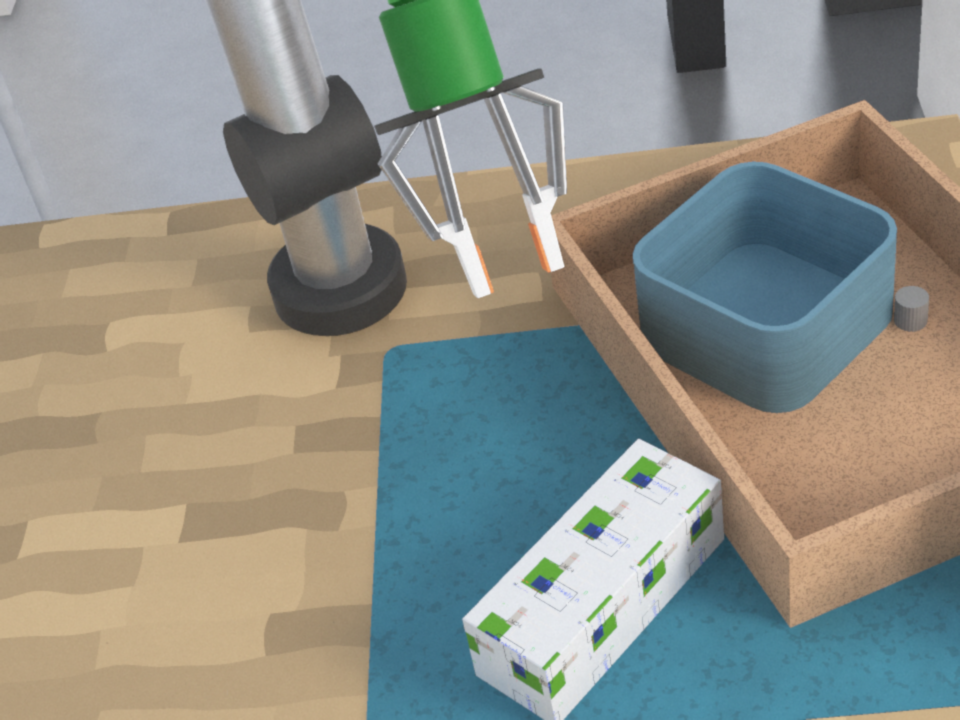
[request] What's the camera depth reading for the box at (595,580)? Roughly is fine.
[reply] about 3 ft
[request] What's the camera depth reading for the bin at (768,276)? Roughly is fine.
[reply] about 4 ft
[request] What's the camera depth reading for pixel (498,584)? Roughly is fine.
[reply] about 4 ft
[request] What's the camera depth reading for the cap at (911,308)? Roughly is fine.
[reply] about 4 ft
[request] What's the camera depth reading for pixel (793,495)? Roughly is fine.
[reply] about 4 ft
